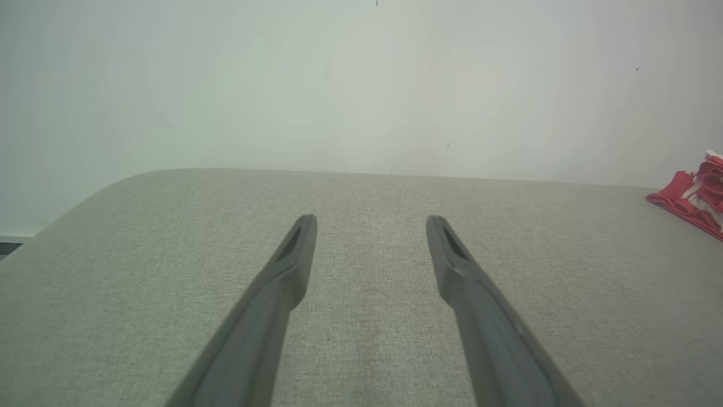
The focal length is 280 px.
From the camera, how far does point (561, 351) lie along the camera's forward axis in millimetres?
194

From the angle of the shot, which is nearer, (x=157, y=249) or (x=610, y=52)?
(x=157, y=249)

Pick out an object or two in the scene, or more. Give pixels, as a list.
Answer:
- garment [691, 195]

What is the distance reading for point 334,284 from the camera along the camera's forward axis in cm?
22.9

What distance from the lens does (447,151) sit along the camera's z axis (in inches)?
24.48

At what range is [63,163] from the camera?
57.1cm

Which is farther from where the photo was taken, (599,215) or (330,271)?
(599,215)

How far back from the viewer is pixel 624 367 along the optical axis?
0.187 m

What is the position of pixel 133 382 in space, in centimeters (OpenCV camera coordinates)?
(-14.1, 10.4, 16.0)

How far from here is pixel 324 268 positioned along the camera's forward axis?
243 millimetres

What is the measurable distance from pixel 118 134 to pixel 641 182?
1268 mm

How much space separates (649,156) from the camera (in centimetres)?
66.4

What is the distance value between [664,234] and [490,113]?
368mm

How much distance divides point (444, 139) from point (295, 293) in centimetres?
59.2

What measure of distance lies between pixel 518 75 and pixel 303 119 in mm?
451

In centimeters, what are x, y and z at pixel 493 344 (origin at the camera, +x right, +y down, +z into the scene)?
(3.0, 3.0, 6.2)

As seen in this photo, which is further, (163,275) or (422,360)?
(163,275)

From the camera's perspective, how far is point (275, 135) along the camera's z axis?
0.576 m
